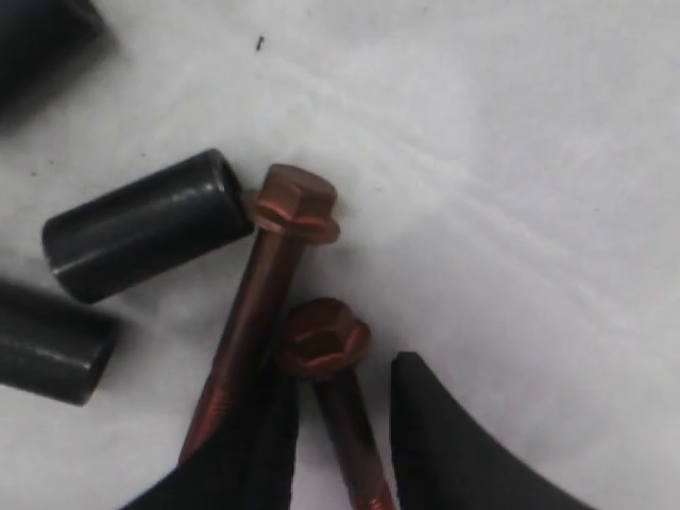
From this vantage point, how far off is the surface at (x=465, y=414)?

89 mm

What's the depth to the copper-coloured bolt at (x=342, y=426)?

114 mm

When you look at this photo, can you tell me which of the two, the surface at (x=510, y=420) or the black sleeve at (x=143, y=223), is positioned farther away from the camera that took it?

the surface at (x=510, y=420)

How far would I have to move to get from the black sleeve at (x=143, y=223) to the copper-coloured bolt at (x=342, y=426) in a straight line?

60 mm

